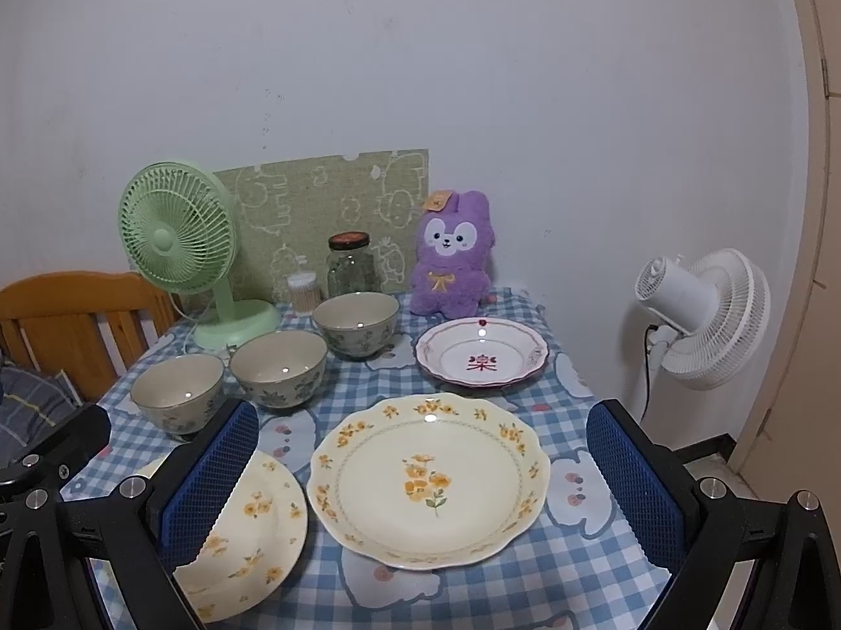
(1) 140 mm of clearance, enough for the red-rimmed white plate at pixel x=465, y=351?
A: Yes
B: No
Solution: B
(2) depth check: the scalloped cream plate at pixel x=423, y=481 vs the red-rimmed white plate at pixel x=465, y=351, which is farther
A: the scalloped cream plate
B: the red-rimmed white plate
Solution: B
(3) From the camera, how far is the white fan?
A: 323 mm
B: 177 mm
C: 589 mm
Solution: C
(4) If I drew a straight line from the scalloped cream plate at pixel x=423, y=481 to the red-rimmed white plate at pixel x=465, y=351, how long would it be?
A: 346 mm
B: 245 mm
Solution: B
